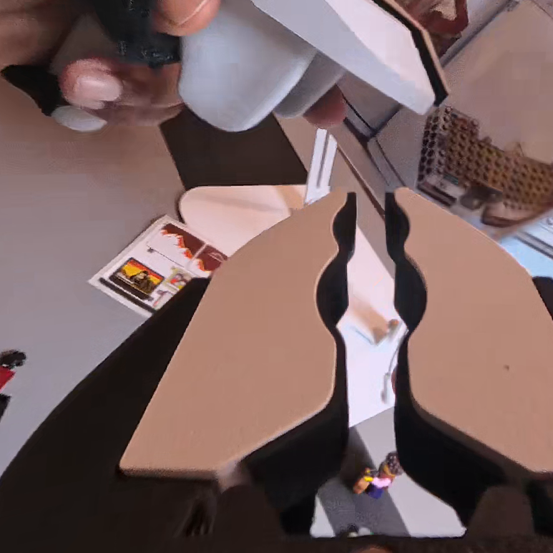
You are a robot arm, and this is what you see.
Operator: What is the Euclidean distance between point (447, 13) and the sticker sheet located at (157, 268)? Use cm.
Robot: I'd say 25.1 cm.
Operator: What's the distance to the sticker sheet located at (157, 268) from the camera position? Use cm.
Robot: Somewhere near 37.4 cm.
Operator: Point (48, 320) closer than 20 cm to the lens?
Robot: No
